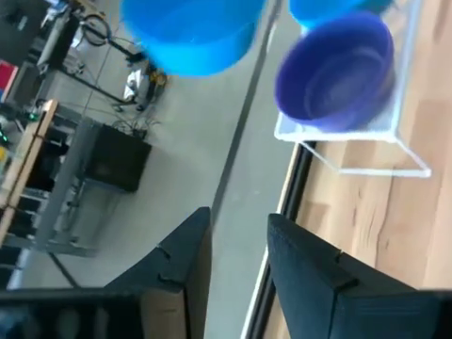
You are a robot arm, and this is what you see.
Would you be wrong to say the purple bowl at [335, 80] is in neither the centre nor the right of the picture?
yes

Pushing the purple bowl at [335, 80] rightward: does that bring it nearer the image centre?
no

